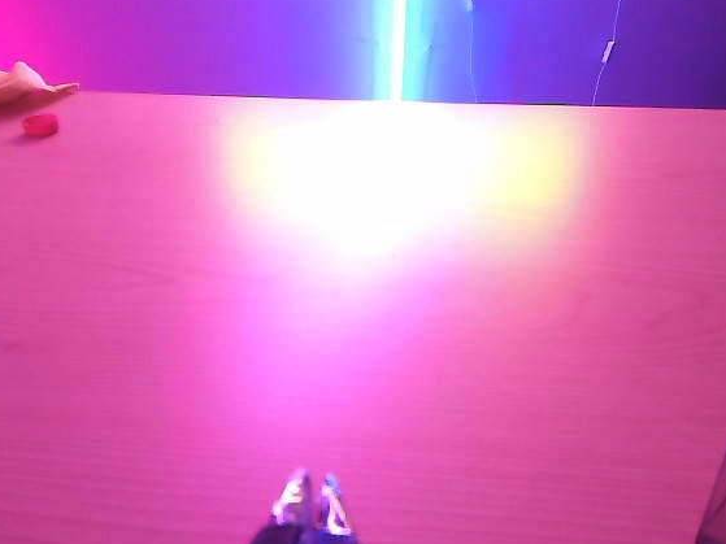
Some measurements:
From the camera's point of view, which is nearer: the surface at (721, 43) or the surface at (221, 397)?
surface at (221, 397)

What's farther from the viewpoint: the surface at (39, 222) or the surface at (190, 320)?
surface at (39, 222)

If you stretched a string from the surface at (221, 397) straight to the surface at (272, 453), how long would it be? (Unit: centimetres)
4.5

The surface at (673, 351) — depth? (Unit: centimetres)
32.4

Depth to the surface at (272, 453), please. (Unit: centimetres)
26.9

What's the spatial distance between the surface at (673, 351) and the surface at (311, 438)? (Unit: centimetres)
20.4

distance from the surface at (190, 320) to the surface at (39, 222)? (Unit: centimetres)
18.3

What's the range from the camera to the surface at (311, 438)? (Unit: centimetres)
27.7

